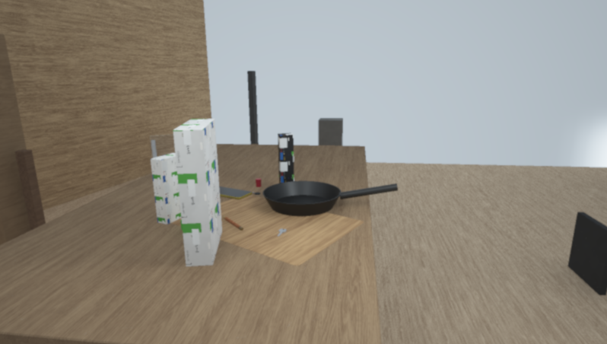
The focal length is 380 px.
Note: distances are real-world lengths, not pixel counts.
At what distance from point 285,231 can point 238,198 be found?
315 millimetres

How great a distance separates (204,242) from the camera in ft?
2.640

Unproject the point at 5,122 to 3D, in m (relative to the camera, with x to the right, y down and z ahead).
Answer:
(-1.754, -0.293, 2.270)

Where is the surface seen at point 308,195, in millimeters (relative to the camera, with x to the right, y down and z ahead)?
(16, 77, 1273)

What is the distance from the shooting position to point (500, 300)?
7.143 ft

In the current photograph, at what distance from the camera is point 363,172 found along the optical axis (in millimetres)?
1577

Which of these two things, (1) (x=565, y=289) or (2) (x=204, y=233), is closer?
(2) (x=204, y=233)

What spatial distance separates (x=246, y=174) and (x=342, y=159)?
49.4cm

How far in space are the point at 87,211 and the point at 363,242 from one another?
2.701 feet

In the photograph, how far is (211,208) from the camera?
821 millimetres

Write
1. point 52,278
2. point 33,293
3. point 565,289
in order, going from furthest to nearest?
1. point 565,289
2. point 52,278
3. point 33,293

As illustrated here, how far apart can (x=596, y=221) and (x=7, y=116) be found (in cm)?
355.5

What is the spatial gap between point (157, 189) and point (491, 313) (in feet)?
6.137

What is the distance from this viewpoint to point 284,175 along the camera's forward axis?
1287 millimetres

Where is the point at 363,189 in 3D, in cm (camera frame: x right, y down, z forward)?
(17.8, 5.4, 115.0)

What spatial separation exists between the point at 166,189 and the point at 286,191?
0.392m

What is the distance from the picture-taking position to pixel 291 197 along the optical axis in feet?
4.106

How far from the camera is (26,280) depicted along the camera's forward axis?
767mm

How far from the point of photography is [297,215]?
1.094 metres

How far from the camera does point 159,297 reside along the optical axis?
2.310 ft

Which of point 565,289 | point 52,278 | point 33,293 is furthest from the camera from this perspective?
point 565,289

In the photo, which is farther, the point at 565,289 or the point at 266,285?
the point at 565,289

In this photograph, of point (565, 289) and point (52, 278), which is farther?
point (565, 289)
